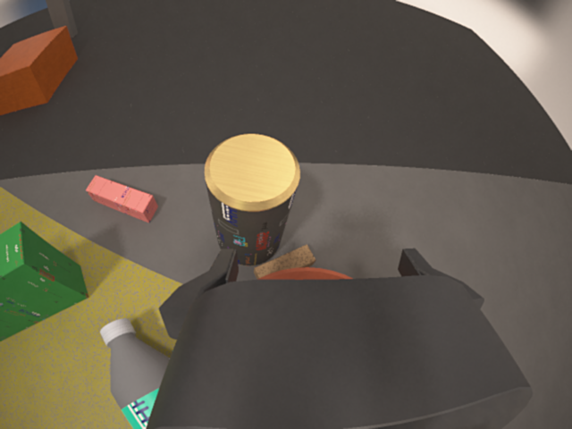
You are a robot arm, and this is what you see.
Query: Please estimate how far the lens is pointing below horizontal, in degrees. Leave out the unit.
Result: 61
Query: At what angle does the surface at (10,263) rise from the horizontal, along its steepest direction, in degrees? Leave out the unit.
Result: 0
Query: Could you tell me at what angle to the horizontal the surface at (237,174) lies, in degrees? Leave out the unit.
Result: 0
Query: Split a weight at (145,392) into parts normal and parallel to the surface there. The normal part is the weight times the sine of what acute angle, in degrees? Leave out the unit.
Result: 78
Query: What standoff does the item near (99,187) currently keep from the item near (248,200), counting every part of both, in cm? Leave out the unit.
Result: 7.7
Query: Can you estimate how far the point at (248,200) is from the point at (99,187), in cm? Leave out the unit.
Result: 21.1
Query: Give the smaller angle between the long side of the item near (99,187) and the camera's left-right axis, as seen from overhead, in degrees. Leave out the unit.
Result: 16
